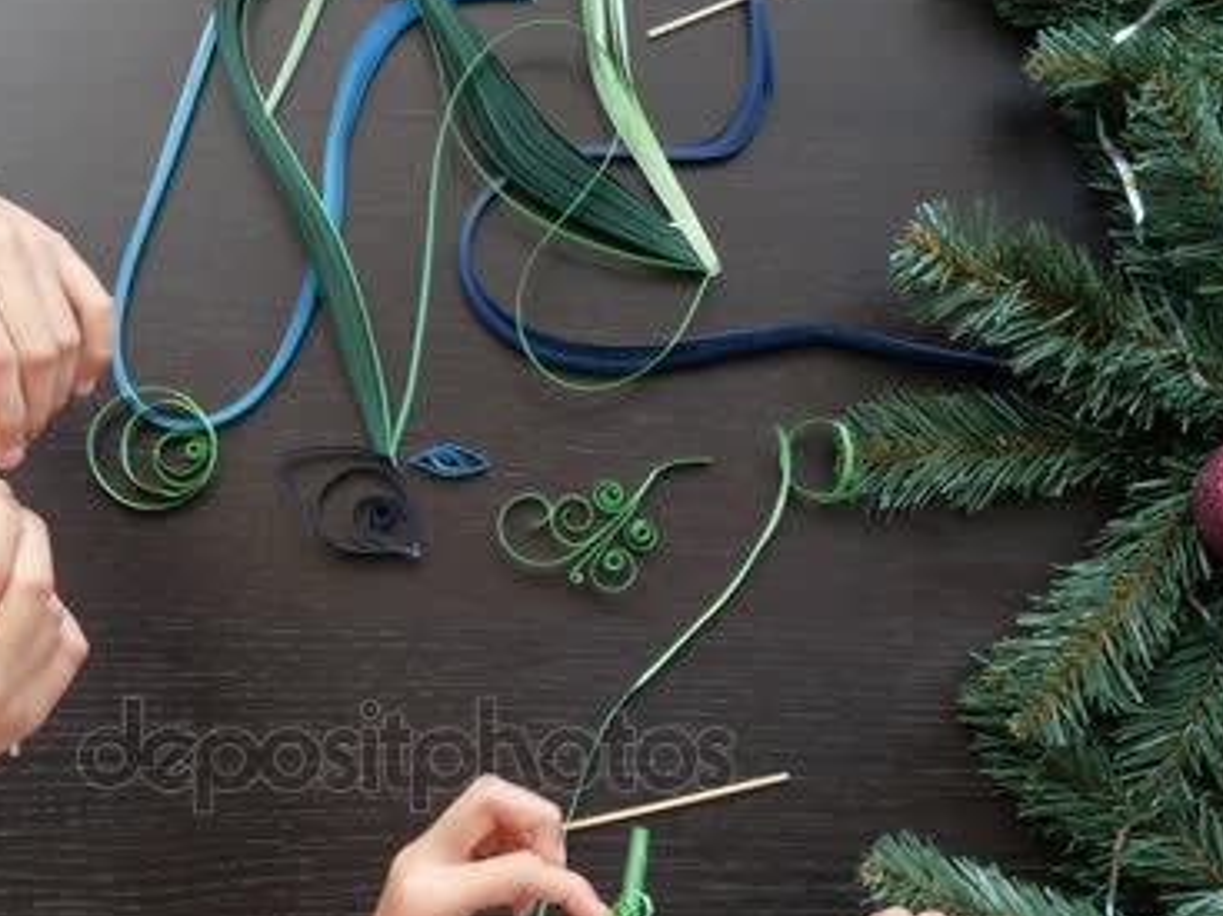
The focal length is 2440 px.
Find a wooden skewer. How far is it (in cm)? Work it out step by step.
Pixel: (681, 801)
Edges: (564, 827), (791, 777)
Apparent span = sqrt((791 - 564)**2 + (827 - 777)**2) = 232 px
Actual span ~ 9.4 cm
Depth = focal length * actual span / apparent span = 2440 * 9.4 / 232 = 98.9 cm
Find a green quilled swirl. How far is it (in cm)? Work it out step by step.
Pixel: (584, 531)
Edges: (501, 544), (714, 461)
Apparent span = sqrt((714 - 501)**2 + (544 - 461)**2) = 229 px
Actual span ~ 9.3 cm
Depth = focal length * actual span / apparent span = 2440 * 9.3 / 229 = 99.1 cm
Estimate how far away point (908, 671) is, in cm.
99.0
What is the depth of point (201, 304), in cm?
99.3
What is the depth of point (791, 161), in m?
1.012
